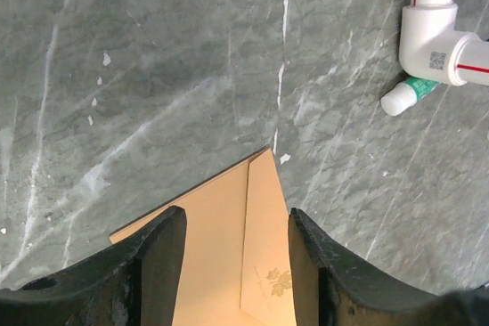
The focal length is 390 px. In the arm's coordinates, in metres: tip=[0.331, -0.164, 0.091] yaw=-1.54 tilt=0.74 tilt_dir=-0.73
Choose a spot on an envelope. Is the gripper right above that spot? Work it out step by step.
Envelope: at (232, 324)
Spot straight below the gripper: (163, 154)
Offset right in the picture ≈ 0.046 m
Offset up in the picture ≈ -0.146 m
Picture right, in the arm's axes = (cos(yaw), sin(yaw)) = (cos(-1.54), sin(-1.54)) = (0.031, -1.000)
Picture up, in the arm's axes = (-sin(yaw), cos(yaw)) = (1.000, 0.031)
Move = offset right × picture right + offset up × picture up = 0.046 × (0.031, -1.000) + (-0.146) × (1.000, 0.031) = (-0.145, -0.051) m
New position = tip + move = (0.331, -0.164) + (-0.145, -0.051) = (0.186, -0.215) m
Length of the move = √((-0.145)² + (-0.051)²) = 0.154 m
Lined up (within 0.02 m)? 0.154 ≥ 0.02, so no
